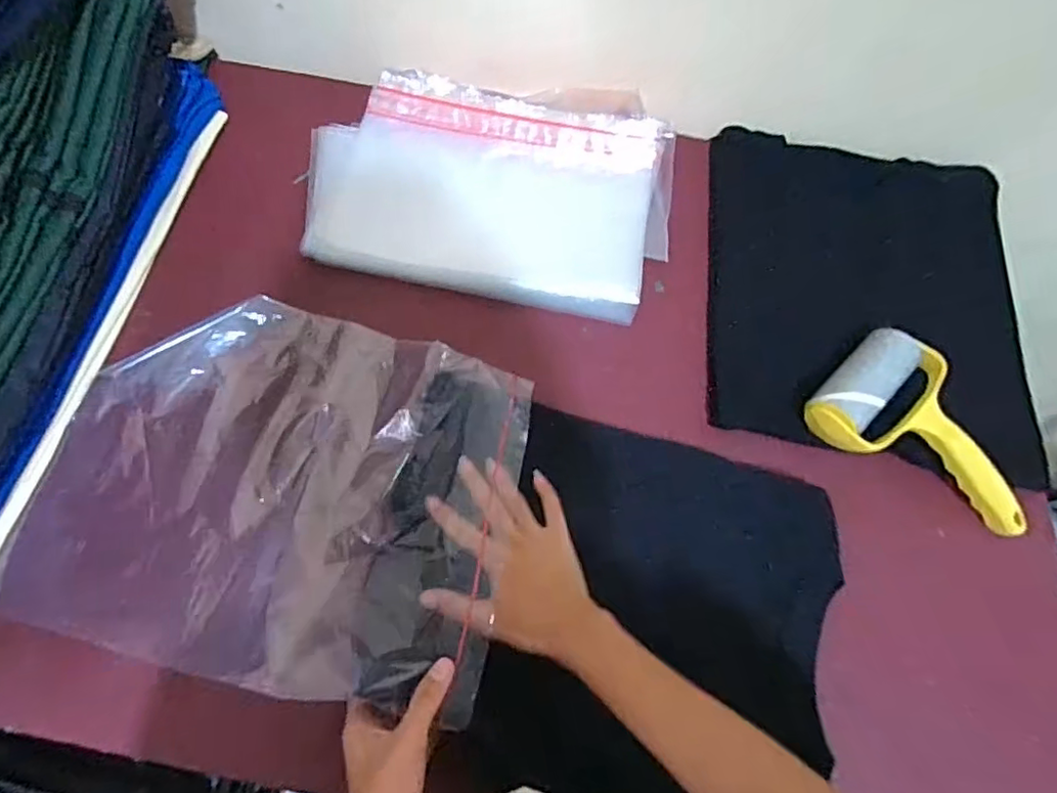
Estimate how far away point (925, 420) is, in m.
0.469
